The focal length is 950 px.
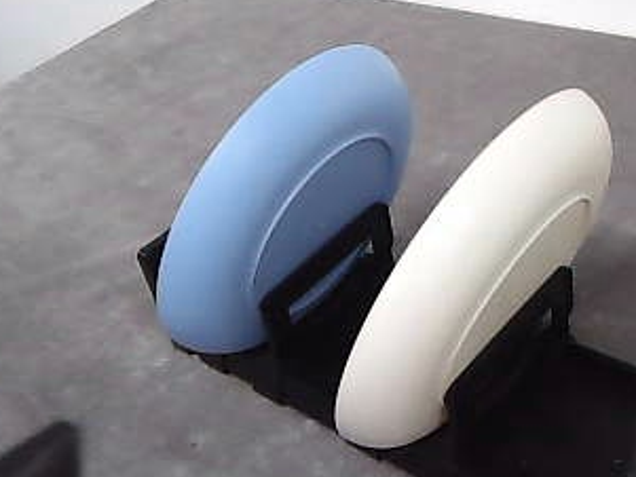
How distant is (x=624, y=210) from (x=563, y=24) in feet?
0.94

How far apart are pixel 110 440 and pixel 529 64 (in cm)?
47.6

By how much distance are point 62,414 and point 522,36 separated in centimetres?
52.2

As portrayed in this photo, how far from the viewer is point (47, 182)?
82.4 cm

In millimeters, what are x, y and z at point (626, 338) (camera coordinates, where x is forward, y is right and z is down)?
(546, 178, 58)

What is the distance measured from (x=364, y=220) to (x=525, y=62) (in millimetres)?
332

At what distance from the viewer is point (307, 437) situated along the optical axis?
0.54 metres

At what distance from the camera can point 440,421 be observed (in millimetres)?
452

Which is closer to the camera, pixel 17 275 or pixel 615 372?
pixel 615 372

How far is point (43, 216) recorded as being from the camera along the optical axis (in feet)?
2.56

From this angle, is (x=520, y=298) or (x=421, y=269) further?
(x=520, y=298)

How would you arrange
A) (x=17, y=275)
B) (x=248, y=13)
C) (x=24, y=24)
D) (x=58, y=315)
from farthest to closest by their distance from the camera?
(x=24, y=24) > (x=248, y=13) > (x=17, y=275) > (x=58, y=315)

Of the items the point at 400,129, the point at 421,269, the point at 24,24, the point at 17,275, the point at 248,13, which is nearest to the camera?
the point at 421,269

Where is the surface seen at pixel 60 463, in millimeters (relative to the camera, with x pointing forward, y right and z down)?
(118, -31, 27)

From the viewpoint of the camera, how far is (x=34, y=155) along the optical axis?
2.845 feet

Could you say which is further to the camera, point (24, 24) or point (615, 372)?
point (24, 24)

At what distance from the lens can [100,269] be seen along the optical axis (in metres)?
0.71

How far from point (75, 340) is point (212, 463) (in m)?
0.16

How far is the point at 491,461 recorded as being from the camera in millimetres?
488

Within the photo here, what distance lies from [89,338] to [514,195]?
358 mm

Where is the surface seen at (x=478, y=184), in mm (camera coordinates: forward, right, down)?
(385, 65, -22)

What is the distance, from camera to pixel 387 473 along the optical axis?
50.5cm

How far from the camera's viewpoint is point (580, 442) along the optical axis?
48.7 centimetres
